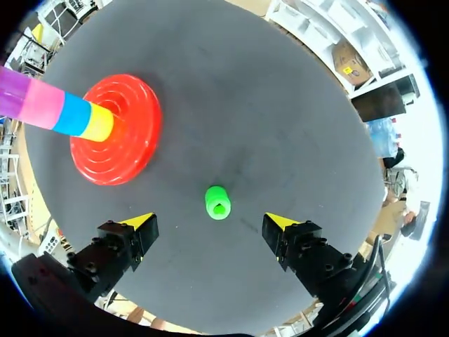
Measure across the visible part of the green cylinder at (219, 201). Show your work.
Actual size: about 2.4 cm
Edge pixels: (205, 204), (229, 200)
Size in pixels = sqrt((229 - 205)^2 + (204 - 200)^2) = 24 px
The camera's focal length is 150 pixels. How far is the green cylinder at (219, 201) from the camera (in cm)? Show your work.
Depth = focal length * actual size / size in pixels = 150 * 2.4 / 24 = 15.0 cm
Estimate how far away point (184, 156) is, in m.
0.193
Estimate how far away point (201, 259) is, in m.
0.196
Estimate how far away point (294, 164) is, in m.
0.202
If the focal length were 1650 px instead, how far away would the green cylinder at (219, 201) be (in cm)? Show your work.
Depth = focal length * actual size / size in pixels = 1650 * 2.4 / 24 = 165.0 cm
